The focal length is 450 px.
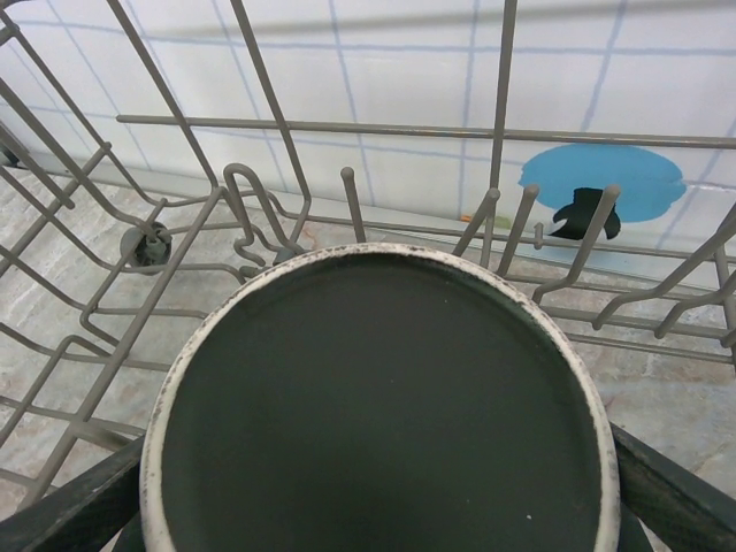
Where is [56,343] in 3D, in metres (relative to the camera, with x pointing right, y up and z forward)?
(-0.208, -0.044, 0.294)

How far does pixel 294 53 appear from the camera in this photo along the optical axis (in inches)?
10.69

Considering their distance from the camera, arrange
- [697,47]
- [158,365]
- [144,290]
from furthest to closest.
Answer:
[144,290] > [158,365] > [697,47]

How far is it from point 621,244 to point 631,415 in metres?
0.12

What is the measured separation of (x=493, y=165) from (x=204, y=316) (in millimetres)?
203

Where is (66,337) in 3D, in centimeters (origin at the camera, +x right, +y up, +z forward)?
(-19.9, -4.0, 28.9)

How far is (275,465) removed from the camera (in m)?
0.08

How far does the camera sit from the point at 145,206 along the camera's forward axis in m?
0.37

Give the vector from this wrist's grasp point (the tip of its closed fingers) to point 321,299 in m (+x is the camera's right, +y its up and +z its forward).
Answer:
(-0.013, 0.030, 0.002)

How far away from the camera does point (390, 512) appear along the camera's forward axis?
0.07m

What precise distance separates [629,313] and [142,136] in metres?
0.40

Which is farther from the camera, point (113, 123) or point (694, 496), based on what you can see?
point (113, 123)

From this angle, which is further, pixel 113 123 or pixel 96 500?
pixel 113 123

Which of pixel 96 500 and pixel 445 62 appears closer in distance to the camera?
pixel 96 500

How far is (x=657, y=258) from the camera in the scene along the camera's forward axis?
268mm

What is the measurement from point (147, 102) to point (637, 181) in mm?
356

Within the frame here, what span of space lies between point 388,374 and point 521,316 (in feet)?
0.10

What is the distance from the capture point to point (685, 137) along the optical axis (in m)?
0.23

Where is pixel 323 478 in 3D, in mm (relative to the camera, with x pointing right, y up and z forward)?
(-8, -35, 77)

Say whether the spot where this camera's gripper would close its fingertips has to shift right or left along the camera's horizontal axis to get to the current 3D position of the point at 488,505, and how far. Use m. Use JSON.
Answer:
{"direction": "right", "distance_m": 0.017}

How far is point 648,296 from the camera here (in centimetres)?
24.6

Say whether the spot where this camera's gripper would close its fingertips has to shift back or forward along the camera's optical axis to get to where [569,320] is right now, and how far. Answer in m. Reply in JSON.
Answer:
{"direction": "forward", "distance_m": 0.155}

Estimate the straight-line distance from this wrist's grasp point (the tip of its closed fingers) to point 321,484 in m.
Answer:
0.02

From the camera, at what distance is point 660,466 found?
6.8cm

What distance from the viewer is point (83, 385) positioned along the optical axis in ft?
0.89

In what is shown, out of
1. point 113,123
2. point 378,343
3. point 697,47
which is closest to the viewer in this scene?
point 378,343
